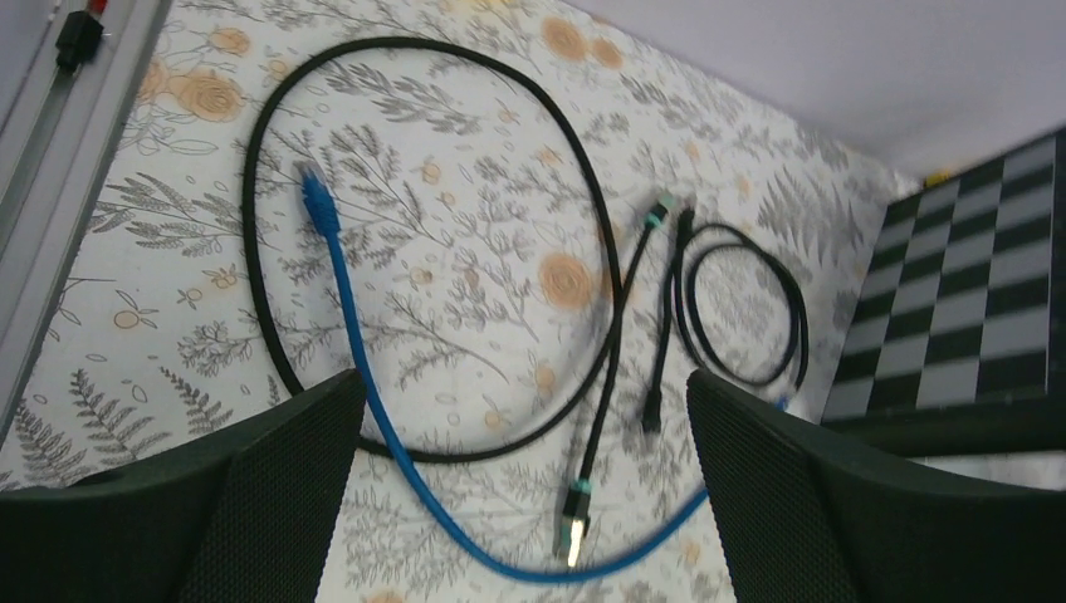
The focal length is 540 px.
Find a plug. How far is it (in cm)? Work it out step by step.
Position in the image: (578, 496)
Edge pixels: (568, 567), (580, 480)
Apparent size = sqrt((580 - 568)**2 + (567 - 480)**2) = 88 px
Actual size ~ 4.7 cm
Distance = focal length * actual size / apparent size = 540 * 4.7 / 88 = 28.8 cm
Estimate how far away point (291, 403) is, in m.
0.113
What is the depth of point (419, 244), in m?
0.308
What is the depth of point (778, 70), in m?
0.488
